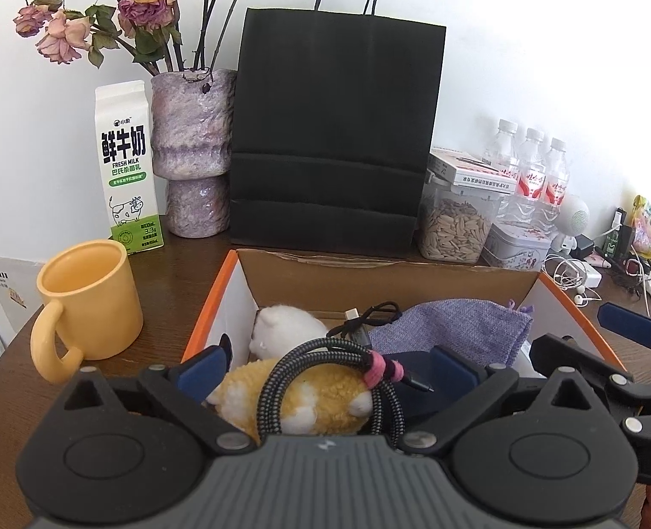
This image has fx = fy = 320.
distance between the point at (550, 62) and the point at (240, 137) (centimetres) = 55.6
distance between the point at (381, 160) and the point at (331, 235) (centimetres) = 12.1
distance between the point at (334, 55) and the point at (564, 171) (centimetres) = 44.8
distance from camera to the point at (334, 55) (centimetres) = 32.6
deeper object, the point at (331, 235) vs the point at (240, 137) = point at (331, 235)
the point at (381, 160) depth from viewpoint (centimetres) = 38.3
